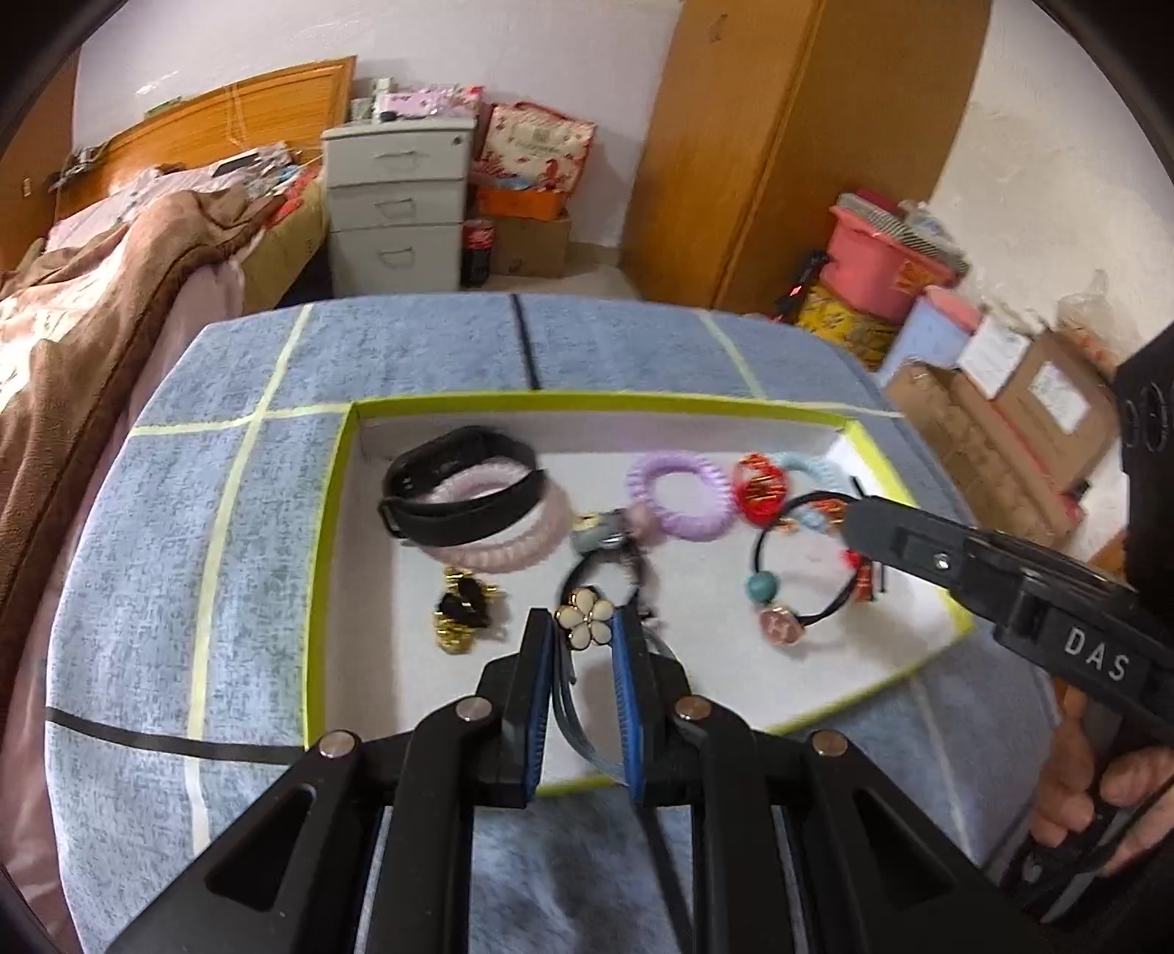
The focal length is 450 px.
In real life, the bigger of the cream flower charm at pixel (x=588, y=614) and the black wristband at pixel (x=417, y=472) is the black wristband.
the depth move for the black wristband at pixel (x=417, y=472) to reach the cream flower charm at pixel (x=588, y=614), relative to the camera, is closer
